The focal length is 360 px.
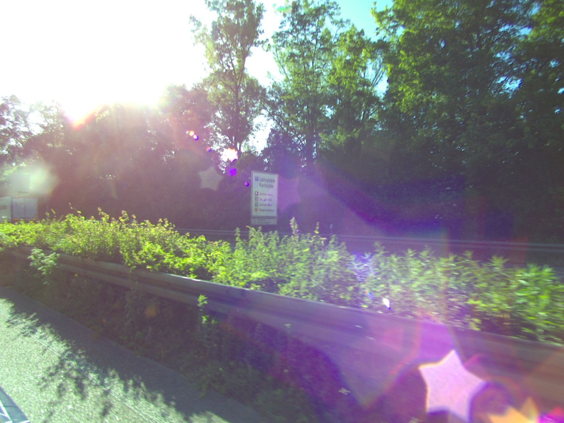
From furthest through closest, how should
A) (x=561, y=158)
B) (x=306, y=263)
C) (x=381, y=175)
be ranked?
1. (x=381, y=175)
2. (x=561, y=158)
3. (x=306, y=263)

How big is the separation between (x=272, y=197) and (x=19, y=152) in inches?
2088

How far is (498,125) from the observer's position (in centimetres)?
1735

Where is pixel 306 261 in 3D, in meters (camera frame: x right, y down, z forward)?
(0.95, 1.90, 14.11)

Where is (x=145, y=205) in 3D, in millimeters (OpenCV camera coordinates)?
(-14455, -563, 37946)

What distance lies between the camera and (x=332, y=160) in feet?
76.8

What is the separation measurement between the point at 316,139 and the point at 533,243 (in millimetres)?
18926

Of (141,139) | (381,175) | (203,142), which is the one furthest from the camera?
(203,142)

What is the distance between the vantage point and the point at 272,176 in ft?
82.0

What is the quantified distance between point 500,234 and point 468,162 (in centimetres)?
368

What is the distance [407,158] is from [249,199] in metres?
11.5

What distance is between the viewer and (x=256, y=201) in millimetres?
24048

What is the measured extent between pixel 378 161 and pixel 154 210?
24689mm

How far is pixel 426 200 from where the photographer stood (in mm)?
19436

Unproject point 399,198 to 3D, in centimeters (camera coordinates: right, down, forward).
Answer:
(654, -72, 2011)

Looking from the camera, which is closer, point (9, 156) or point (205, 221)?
point (205, 221)

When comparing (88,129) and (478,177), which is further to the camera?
(88,129)

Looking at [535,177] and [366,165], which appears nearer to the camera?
[535,177]

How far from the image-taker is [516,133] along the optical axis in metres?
16.8

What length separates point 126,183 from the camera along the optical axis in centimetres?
3956

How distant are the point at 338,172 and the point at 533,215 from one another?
34.8 ft

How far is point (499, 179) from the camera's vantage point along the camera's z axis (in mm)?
16609

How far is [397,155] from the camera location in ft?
69.7
